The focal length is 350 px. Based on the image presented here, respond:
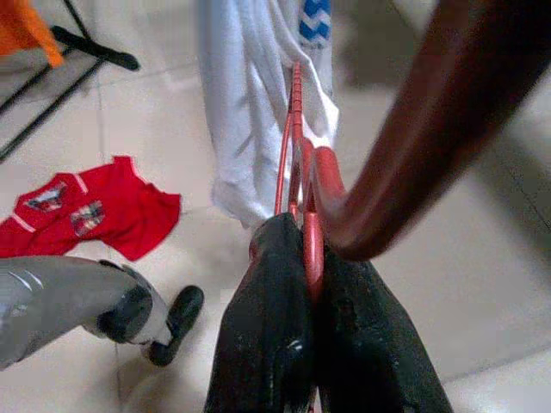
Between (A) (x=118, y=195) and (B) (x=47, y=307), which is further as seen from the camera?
(A) (x=118, y=195)

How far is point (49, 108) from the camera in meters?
1.07

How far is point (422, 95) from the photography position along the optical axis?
54mm

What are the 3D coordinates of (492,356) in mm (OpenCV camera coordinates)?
(451, 316, 717)

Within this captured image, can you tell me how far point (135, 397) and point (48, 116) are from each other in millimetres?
851

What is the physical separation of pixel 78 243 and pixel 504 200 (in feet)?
3.54

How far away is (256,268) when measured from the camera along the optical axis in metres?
0.07

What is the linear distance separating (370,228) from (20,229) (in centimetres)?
108.1

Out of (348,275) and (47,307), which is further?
(47,307)

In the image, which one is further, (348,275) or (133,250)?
(133,250)

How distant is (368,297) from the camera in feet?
0.21

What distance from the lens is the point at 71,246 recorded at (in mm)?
878

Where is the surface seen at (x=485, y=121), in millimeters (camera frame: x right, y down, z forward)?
(32, -12, 53)

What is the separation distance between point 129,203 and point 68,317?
0.57 meters

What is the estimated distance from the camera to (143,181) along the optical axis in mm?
931

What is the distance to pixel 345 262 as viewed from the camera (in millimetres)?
68

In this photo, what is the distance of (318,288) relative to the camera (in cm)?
6.7

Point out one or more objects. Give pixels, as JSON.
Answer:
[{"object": "red hanger", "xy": [301, 172]}]
